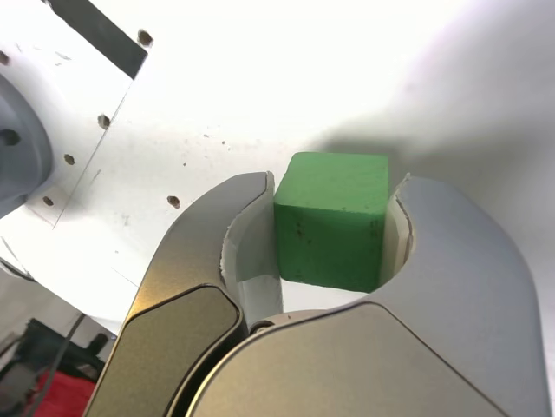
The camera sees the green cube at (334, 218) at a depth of 10.9 cm.
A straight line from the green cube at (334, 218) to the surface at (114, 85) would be 16.2 cm long.
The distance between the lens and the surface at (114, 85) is 19.7 cm.
